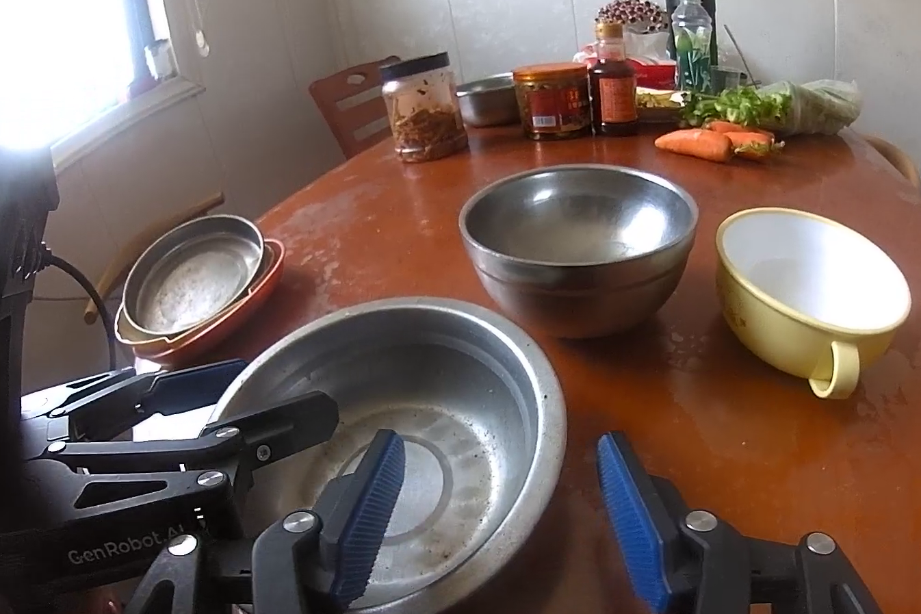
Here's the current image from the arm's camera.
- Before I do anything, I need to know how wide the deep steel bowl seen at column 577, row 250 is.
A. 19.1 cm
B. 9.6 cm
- B
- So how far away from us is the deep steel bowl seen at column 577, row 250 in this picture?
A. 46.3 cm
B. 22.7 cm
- B
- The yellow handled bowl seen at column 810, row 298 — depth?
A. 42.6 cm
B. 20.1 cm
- B
